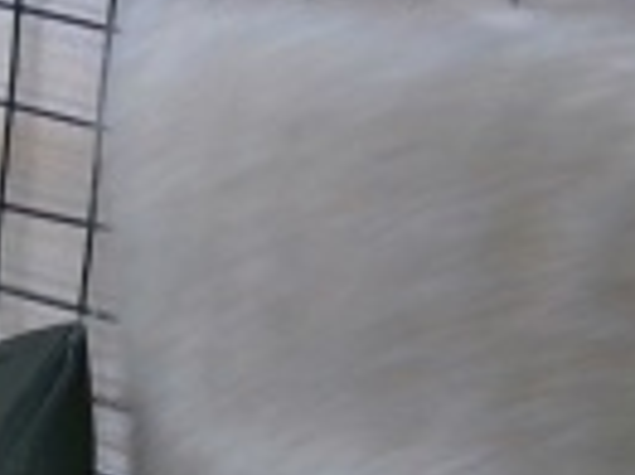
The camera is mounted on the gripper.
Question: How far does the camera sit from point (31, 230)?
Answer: 150 millimeters

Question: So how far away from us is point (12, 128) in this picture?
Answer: 148 millimeters

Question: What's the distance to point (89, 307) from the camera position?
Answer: 151 millimeters

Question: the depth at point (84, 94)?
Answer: 144 millimeters

